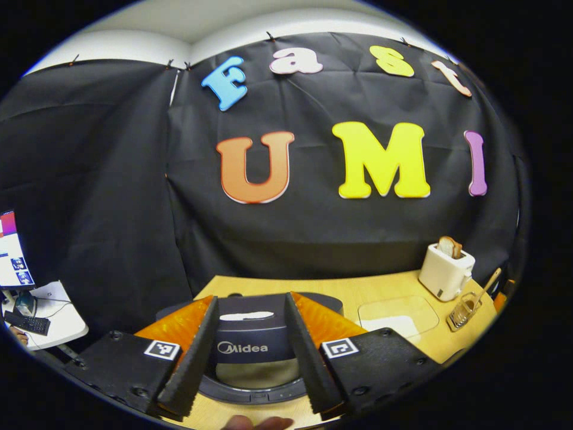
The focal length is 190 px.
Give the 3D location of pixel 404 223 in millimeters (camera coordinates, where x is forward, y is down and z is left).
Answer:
(555, 29, -407)

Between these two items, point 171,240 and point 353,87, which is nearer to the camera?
point 353,87

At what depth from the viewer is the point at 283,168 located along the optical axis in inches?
24.63

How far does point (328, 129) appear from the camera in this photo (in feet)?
1.833

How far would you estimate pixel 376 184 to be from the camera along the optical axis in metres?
0.555

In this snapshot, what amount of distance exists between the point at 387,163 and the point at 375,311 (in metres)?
0.506

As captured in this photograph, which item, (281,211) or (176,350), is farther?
(281,211)

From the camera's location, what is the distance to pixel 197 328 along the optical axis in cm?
7.8

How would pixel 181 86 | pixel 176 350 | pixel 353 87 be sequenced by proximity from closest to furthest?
pixel 176 350
pixel 353 87
pixel 181 86

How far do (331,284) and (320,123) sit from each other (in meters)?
0.641

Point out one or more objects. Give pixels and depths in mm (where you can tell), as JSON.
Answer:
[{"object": "monitor", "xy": [0, 248]}, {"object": "raised lid", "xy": [247, 335], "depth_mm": 102}]

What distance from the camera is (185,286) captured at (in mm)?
778

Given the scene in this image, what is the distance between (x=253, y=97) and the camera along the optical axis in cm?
60.8

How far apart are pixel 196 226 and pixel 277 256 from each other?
378 mm

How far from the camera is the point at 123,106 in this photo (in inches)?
17.94

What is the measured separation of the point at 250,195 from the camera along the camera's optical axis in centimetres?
65.8

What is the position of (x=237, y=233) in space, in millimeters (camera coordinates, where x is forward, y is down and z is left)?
(680, 80, 179)

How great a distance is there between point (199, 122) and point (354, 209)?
0.744 m
